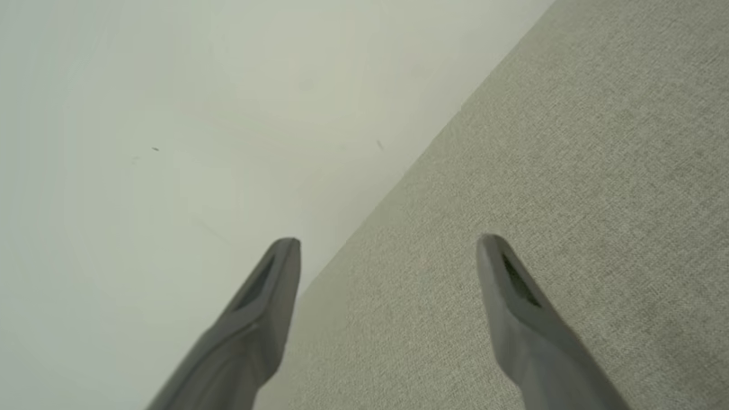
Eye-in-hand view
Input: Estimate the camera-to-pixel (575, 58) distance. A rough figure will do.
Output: 12 inches
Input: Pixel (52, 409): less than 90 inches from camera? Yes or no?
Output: yes
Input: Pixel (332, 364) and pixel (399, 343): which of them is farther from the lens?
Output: pixel (332, 364)
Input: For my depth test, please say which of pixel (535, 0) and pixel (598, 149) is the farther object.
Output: pixel (535, 0)
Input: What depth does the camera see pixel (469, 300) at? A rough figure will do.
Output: 10 inches
